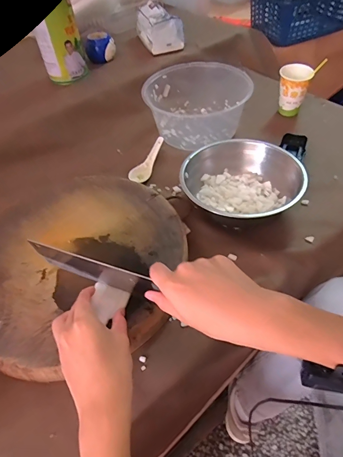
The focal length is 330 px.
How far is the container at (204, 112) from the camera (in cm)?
75.6
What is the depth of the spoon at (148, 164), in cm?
69.5
